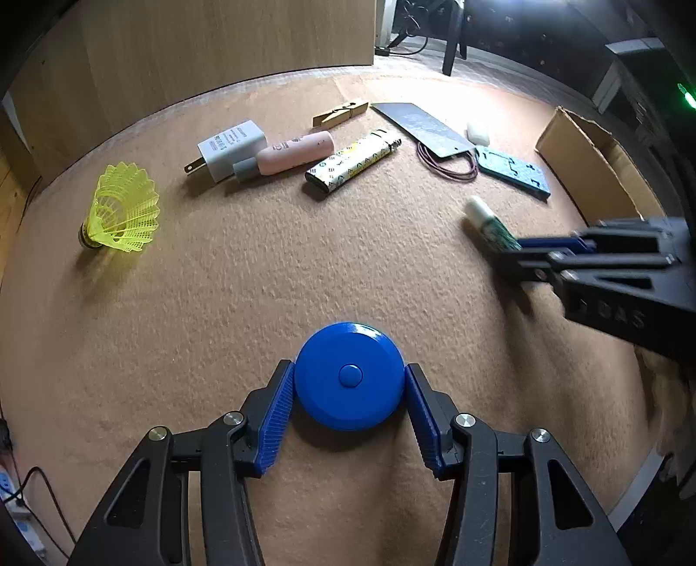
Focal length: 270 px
Q: From this vantage point, how far off is the tan mat located at 261,270? Roughly is fine.
A: 14 centimetres
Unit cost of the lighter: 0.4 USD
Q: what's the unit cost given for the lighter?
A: The lighter's unit cost is 0.4 USD.
Q: How far is the blue round tape measure located at 349,377 from me, looking through this camera? Roughly is fine.
A: 11 centimetres
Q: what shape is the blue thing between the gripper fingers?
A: round, like a disc
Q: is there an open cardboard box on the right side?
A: Yes, there's an open cardboard box at the right edge.
Q: Work out how far the blue round tape measure located at 349,377 is from the tan mat located at 261,270. Roughly is fine.
A: 8 centimetres
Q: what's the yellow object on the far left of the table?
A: a badminton shuttlecock
